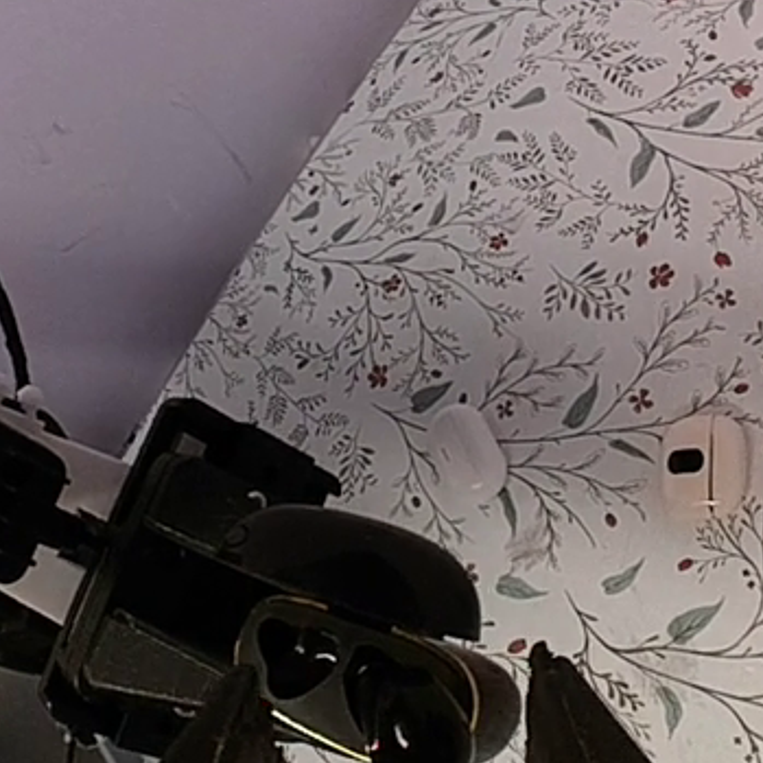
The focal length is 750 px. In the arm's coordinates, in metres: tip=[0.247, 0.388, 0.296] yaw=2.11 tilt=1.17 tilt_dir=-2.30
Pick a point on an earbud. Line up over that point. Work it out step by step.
Earbud: pixel (425, 722)
Where the gripper would land: (425, 697)
Gap right in the image ≈ -0.001 m
Gap up in the image ≈ -0.003 m
Image right, in the arm's axes = (cos(yaw), sin(yaw)) = (cos(2.11), sin(2.11)) = (-0.513, 0.858)
Image up, in the arm's axes = (-sin(yaw), cos(yaw)) = (-0.858, -0.513)
Move = gap right × image right + gap up × image up = -0.001 × (-0.513, 0.858) + (-0.003) × (-0.858, -0.513) = (0.003, 0.001) m
Target = tip + move = (0.247, 0.388) + (0.003, 0.001) = (0.250, 0.389) m
Distance to move = √(0.003² + 0.001²) = 0.003 m
Lined up to begin with (within 0.02 m)? 0.003 < 0.02, so yes
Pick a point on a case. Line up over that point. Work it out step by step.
Case: pixel (342, 663)
Where the gripper would land: (425, 697)
Gap right in the image ≈ -0.021 m
Gap up in the image ≈ 0.009 m
Image right, in the arm's axes = (cos(yaw), sin(yaw)) = (cos(2.11), sin(2.11)) = (-0.513, 0.858)
Image up, in the arm's axes = (-sin(yaw), cos(yaw)) = (-0.858, -0.513)
Move = gap right × image right + gap up × image up = -0.021 × (-0.513, 0.858) + 0.009 × (-0.858, -0.513) = (0.003, -0.023) m
Target = tip + move = (0.247, 0.388) + (0.003, -0.023) = (0.250, 0.365) m
Distance to move = √(0.003² + (-0.023)²) = 0.023 m
Lined up to begin with (within 0.02 m)? 0.023 ≥ 0.02, so no
